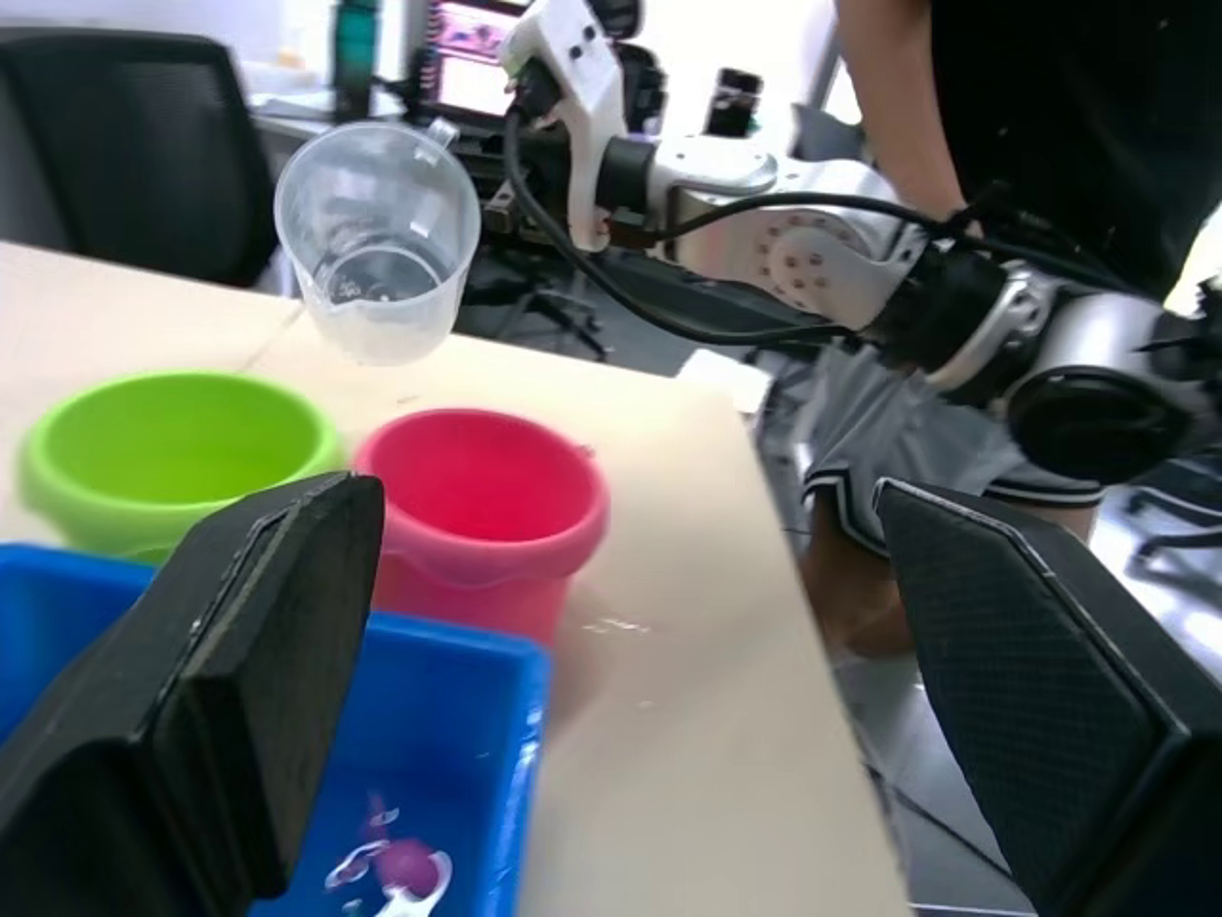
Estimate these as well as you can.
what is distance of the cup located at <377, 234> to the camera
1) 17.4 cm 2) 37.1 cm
2
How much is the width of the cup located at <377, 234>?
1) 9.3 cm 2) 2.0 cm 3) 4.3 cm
1
